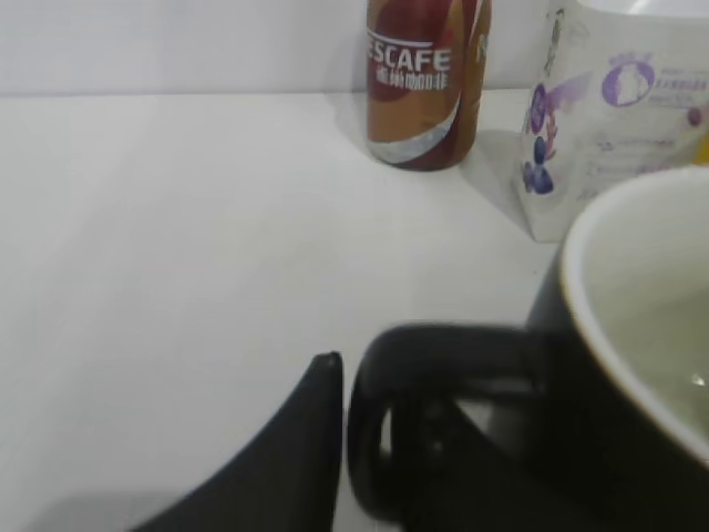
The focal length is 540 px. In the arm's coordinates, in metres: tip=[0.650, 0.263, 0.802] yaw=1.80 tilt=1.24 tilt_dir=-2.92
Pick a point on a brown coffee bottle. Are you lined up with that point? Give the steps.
Brown coffee bottle: at (427, 43)
Going straight down, the gripper lands at: (361, 477)
Offset right in the picture ~ 0.027 m
Offset up in the picture ~ 0.161 m
Picture right, in the arm's axes = (cos(yaw), sin(yaw)) = (cos(1.80), sin(1.80)) = (-0.227, 0.974)
Picture up, in the arm's axes = (-sin(yaw), cos(yaw)) = (-0.974, -0.227)
Move = offset right * picture right + offset up * picture up = 0.027 * (-0.227, 0.974) + 0.161 * (-0.974, -0.227) = (-0.163, -0.010) m
New position = tip + move = (0.650, 0.263) + (-0.163, -0.010) = (0.487, 0.253) m
Distance to move = sqrt((-0.163)**2 + (-0.010)**2) = 0.163 m
Lined up (within 0.02 m)? 0.163 >= 0.02, so no
